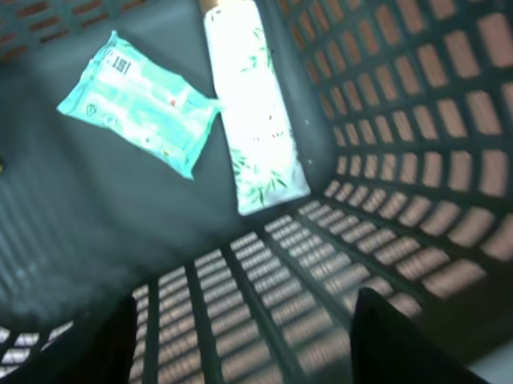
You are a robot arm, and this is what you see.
Want the teal flat wipes packet at [136, 103] farther from the image centre? Push it from which side, right or left?
A. left
B. right
B
To put the teal flat wipes packet at [136, 103] dead centre, is aiming the camera a bit more to the left the correct fix?
A. yes
B. no
A
